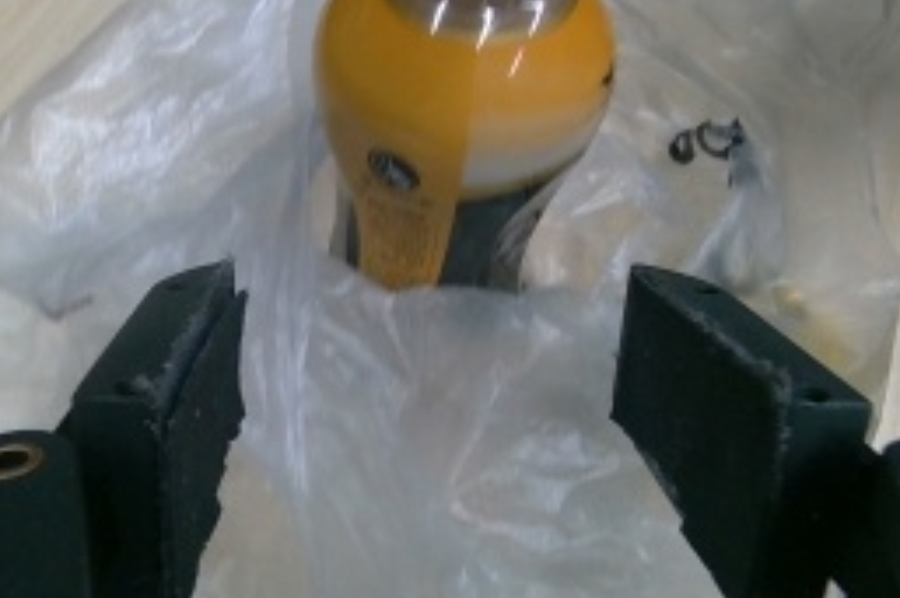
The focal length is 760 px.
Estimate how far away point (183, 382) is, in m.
0.07
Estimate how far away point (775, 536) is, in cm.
7.3
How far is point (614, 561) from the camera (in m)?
0.16
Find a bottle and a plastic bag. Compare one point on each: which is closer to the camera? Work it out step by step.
Bottle: pixel (464, 54), depth ≈ 12.3 cm
Plastic bag: pixel (450, 550), depth ≈ 15.6 cm
Comparison: 12.3 < 15.6
Closer: bottle
